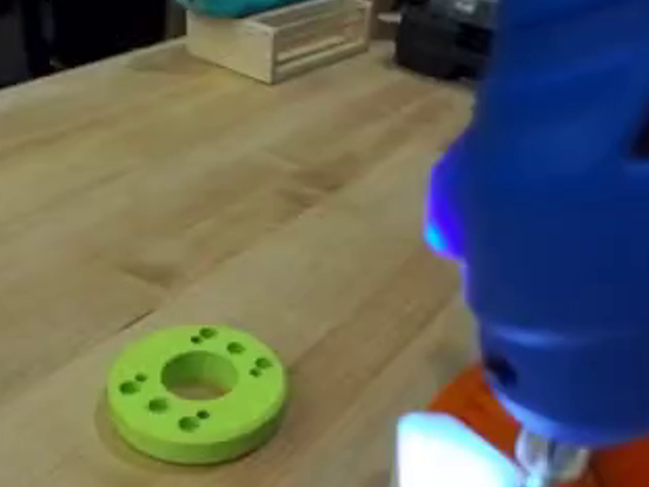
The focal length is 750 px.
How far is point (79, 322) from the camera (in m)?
0.433
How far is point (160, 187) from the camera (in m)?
0.568
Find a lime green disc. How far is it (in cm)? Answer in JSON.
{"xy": [195, 384], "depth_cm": 39.8}
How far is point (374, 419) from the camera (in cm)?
40.2
